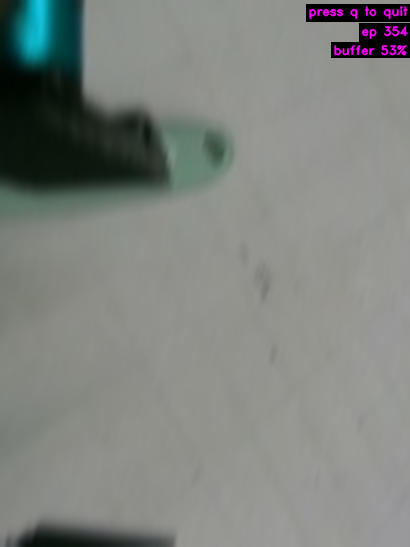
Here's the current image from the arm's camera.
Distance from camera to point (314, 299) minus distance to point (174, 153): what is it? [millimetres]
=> 30 millimetres.
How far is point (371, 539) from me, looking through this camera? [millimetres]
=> 199 millimetres.
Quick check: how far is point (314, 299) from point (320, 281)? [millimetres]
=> 7 millimetres.
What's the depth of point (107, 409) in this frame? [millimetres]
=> 150 millimetres.
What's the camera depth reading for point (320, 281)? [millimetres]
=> 202 millimetres.
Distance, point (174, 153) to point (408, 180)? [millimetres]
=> 105 millimetres.
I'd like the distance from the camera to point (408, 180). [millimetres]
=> 239 millimetres.
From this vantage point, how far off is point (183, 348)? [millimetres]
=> 166 millimetres.
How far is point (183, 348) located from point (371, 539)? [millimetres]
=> 88 millimetres.
